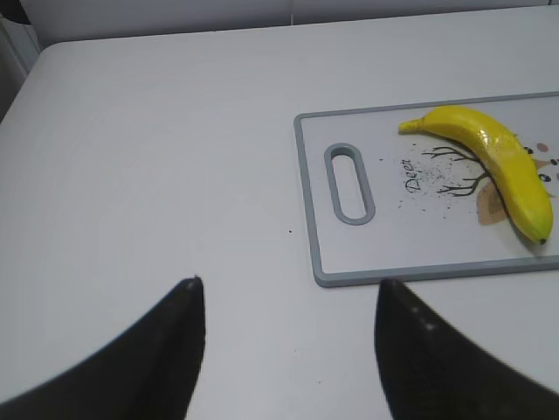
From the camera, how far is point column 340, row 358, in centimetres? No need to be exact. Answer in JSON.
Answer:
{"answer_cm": 34}
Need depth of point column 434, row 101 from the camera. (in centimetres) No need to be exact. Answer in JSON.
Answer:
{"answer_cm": 51}
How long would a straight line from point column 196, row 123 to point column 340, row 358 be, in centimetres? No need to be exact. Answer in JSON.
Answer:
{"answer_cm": 32}
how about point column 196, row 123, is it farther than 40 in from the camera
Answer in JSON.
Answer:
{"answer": false}
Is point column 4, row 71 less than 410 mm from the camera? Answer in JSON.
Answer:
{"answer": false}
